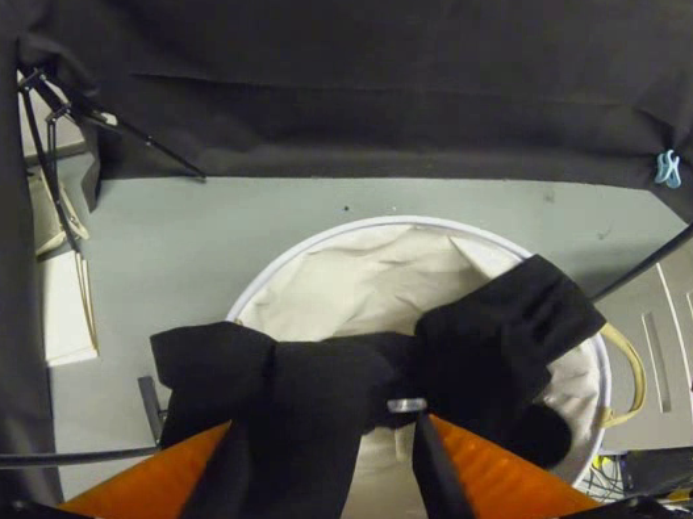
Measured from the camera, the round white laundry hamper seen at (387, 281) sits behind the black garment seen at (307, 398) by 0.23 m.
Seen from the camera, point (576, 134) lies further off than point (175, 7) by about 0.39 m.
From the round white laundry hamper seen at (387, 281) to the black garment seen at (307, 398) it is 0.25 m.
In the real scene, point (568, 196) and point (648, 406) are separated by 0.76 m, point to point.
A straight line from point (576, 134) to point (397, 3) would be 0.64 m long.
